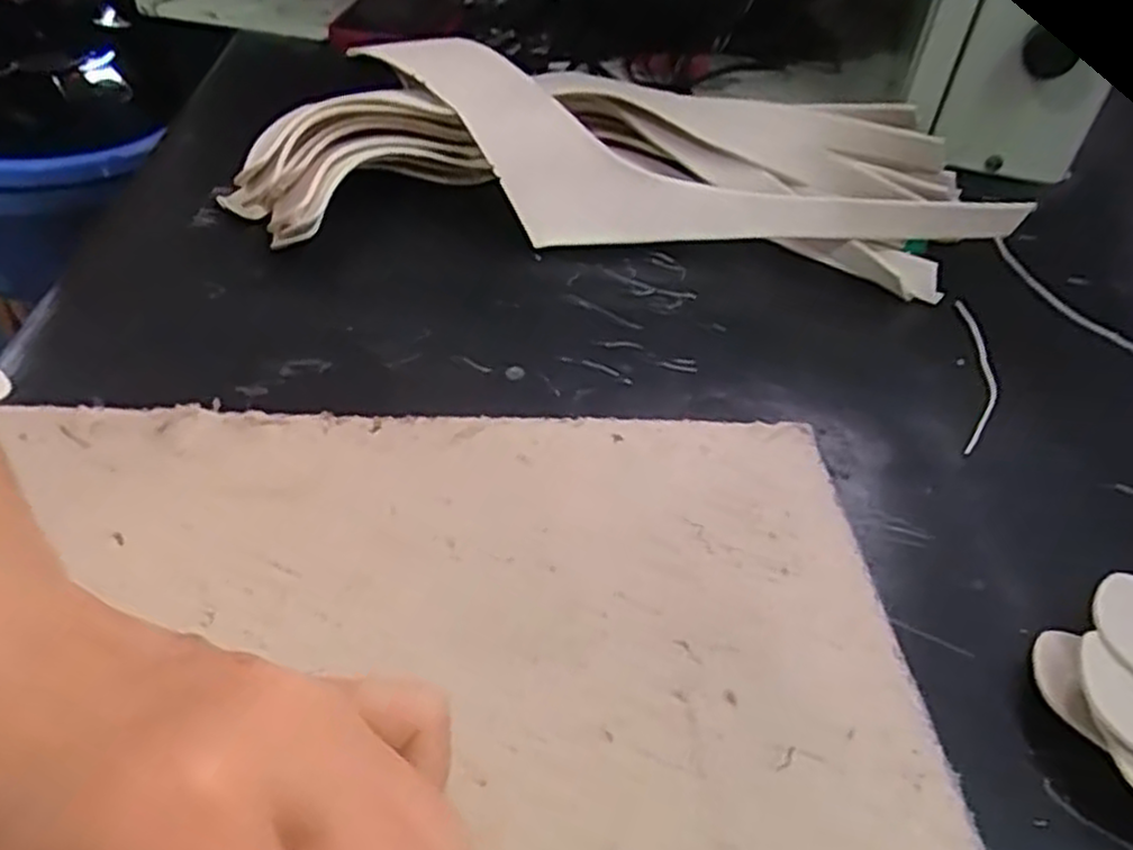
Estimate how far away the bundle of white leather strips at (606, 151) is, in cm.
42.6
